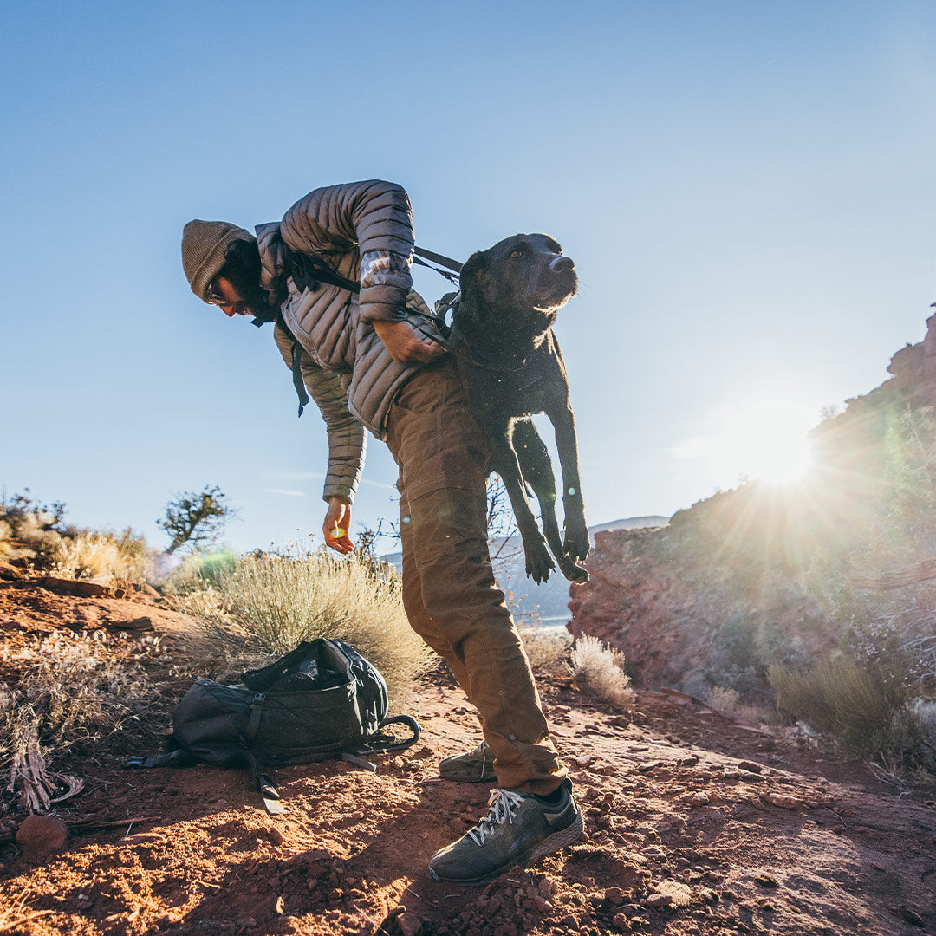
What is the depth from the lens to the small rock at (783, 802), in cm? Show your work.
Edge pixels: (760, 796), (802, 805)
Actual span parallel to the image plane ≈ 16.1 cm
Apparent span = √((802 − 760)² + (805 − 796)²) = 43 px
Focal length ≈ 510 px
Depth = focal length × actual span ÷ apparent span = 510 × 16.1 ÷ 43 = 191.0 cm
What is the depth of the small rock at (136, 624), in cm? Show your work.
Edge pixels: (122, 623), (152, 623)
Actual span parallel to the image plane ≈ 21.9 cm
Apparent span = 152 − 122 = 30 px
Depth = focal length × actual span ÷ apparent span = 510 × 21.9 ÷ 30 = 372.3 cm
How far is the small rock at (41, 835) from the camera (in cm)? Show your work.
Edge pixels: (15, 838), (67, 837)
Actual span parallel to the image plane ≈ 13.2 cm
Apparent span = √((67 − 15)² + (838 − 837)²) = 52 px
Depth = focal length × actual span ÷ apparent span = 510 × 13.2 ÷ 52 = 129.5 cm
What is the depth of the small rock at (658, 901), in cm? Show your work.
Edge pixels: (644, 900), (673, 900)
Actual span parallel to the image plane ≈ 6.8 cm
Apparent span = 673 − 644 = 29 px
Depth = focal length × actual span ÷ apparent span = 510 × 6.8 ÷ 29 = 119.6 cm
